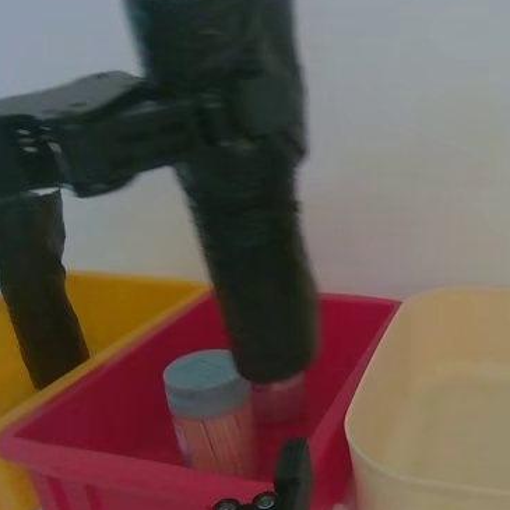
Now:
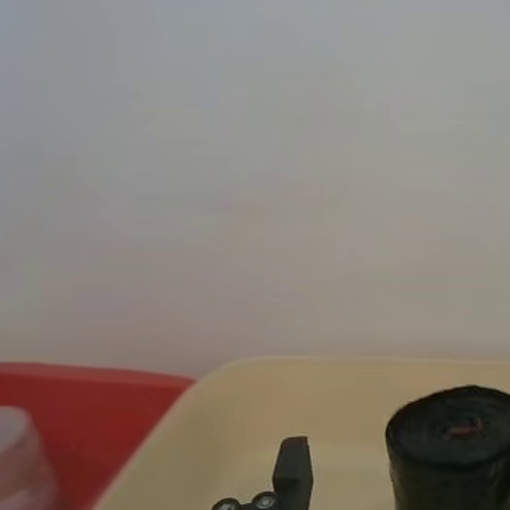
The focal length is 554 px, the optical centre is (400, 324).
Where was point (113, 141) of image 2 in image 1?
[345, 121]
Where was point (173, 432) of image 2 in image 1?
[393, 331]
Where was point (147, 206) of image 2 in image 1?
[361, 171]
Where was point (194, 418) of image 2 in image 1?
[401, 327]
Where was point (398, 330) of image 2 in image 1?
out of view
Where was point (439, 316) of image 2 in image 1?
out of view
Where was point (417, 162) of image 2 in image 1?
out of view
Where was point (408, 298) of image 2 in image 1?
out of view
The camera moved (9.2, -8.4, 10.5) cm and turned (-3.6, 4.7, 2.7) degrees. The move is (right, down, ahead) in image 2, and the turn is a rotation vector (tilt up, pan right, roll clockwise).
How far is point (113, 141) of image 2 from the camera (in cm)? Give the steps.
Match in image 1: (345, 121)
Lens distortion: small
Corrected for the turn = (345, 121) rotated by (3.6, -4.7, -2.7) degrees = (286, 82)
Disparity in x = 286 - 113 = 173 px
Pixels from centre = 286 - 400 = -114 px
Depth = (focal length · move right - pixels from centre · move ahead) / disparity = (554 · 9.2 - (-114) · 10.5) / 173 = (5096.8 - (-1197)) / 173 = 6293.8 / 173 = 36.4 cm
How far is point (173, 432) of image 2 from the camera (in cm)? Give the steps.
Match in image 1: (393, 331)
Lens distortion: small
Corrected for the turn = (393, 331) rotated by (3.6, -4.7, -2.7) degrees = (347, 298)
Disparity in x = 347 - 173 = 174 px
Pixels from centre = 347 - 400 = -53 px
Depth = (focal length · move right - pixels from centre · move ahead) / disparity = (554 · 9.2 - (-53) · 10.5) / 174 = (5096.8 - (-556.5)) / 174 = 5653.3 / 174 = 32.5 cm
